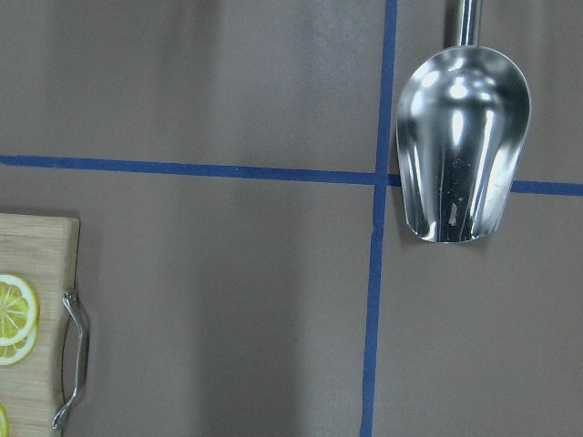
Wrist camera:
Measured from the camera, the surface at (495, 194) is 32.9 centimeters away.
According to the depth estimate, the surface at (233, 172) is 37.5 centimeters from the camera.
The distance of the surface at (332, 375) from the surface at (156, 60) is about 32.4 centimeters.
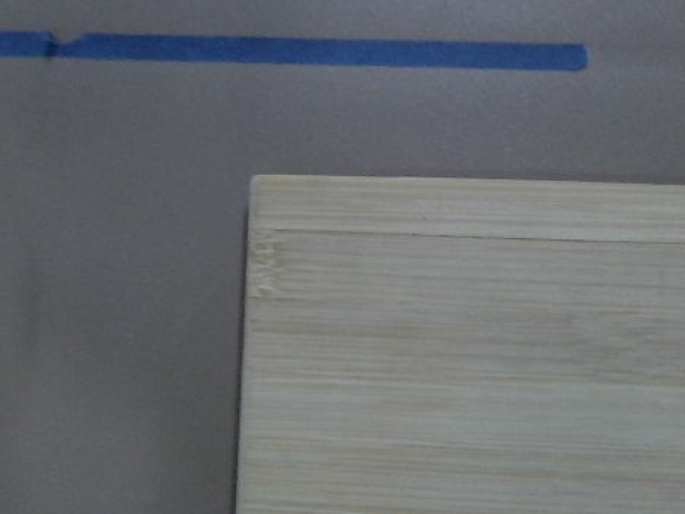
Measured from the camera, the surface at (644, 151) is 24.9 centimeters away.
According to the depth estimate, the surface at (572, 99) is 25.1 centimeters from the camera.
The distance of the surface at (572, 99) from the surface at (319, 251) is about 10.9 centimeters.
